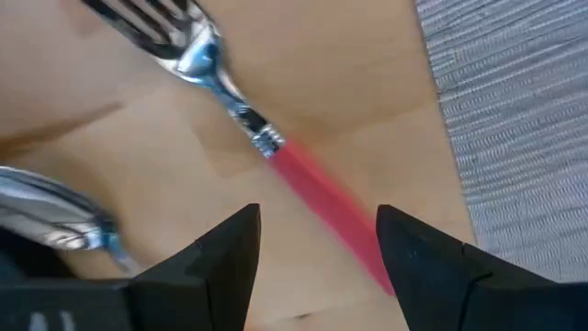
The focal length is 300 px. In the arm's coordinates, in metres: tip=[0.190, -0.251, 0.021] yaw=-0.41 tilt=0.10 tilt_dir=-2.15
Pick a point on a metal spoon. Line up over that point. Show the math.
Metal spoon: pixel (55, 216)
Where the gripper would land: (319, 176)
Error right in the picture ≈ -0.137 m
Error up in the picture ≈ -0.025 m
Picture right, in the arm's axes = (cos(yaw), sin(yaw)) = (cos(-0.41), sin(-0.41)) = (0.917, -0.399)
Picture up, in the arm's axes = (-sin(yaw), cos(yaw)) = (0.399, 0.917)
Move = error right × picture right + error up × picture up = -0.137 × (0.917, -0.399) + (-0.025) × (0.399, 0.917) = (-0.136, 0.032) m
New position = tip + move = (0.190, -0.251) + (-0.136, 0.032) = (0.054, -0.219) m
Length of the move = √((-0.136)² + 0.032²) = 0.140 m
Lined up to begin with (within 0.02 m)? 0.140 ≥ 0.02, so no
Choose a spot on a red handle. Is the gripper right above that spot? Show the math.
Red handle: pixel (316, 199)
Where the gripper would land: (319, 176)
Error right in the picture ≈ -0.001 m
Error up in the picture ≈ -0.013 m
Picture right, in the arm's axes = (cos(yaw), sin(yaw)) = (cos(-0.41), sin(-0.41)) = (0.917, -0.399)
Picture up, in the arm's axes = (-sin(yaw), cos(yaw)) = (0.399, 0.917)
Move = error right × picture right + error up × picture up = -0.001 × (0.917, -0.399) + (-0.013) × (0.399, 0.917) = (-0.006, -0.012) m
New position = tip + move = (0.190, -0.251) + (-0.006, -0.012) = (0.184, -0.263) m
Length of the move = √((-0.006)² + (-0.012)²) = 0.013 m
Lined up (within 0.02 m)? 0.013 < 0.02, so yes
